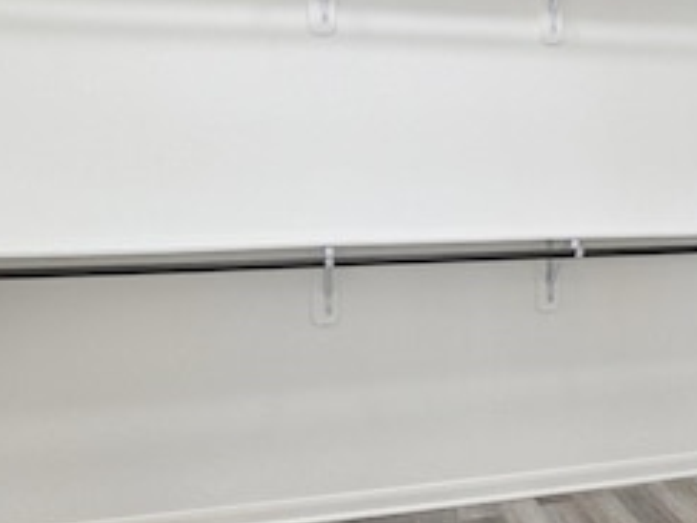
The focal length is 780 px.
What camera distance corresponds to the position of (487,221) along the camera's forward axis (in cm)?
229

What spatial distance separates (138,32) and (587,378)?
1631 mm

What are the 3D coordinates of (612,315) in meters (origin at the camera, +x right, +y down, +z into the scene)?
(0.85, 0.17, 2.37)

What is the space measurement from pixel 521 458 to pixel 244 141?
49.3 inches

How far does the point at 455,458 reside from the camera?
7.83 feet

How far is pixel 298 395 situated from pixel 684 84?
151 centimetres

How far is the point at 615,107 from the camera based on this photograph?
229 cm

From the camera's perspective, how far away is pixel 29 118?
2199 millimetres

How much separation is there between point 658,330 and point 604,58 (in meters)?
0.88

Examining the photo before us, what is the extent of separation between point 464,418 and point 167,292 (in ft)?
3.03

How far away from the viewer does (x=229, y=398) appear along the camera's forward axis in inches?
92.1

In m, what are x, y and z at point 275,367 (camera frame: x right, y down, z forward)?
(-0.18, 0.29, 2.34)

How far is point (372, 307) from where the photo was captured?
91.6 inches

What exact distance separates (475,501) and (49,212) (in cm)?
143

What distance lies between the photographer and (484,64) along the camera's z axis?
2253mm

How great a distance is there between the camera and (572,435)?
7.88 ft

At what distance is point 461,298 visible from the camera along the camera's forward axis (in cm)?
234

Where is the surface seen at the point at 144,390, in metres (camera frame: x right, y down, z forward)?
(-0.52, 0.34, 2.32)
